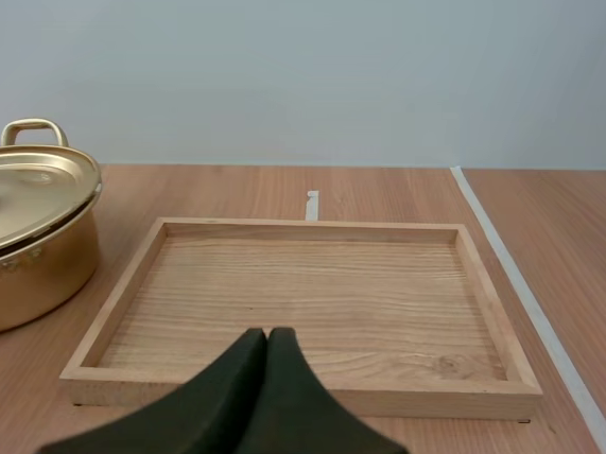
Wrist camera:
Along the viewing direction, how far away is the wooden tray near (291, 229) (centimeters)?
34.5 cm.
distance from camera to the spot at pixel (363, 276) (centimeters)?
31.2 cm.
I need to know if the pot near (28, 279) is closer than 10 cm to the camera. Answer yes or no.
No.
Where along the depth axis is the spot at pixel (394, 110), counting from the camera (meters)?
0.438 m.
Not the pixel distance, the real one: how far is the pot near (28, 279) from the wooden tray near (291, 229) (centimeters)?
18.6 cm.
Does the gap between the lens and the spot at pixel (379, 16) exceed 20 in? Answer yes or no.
No.
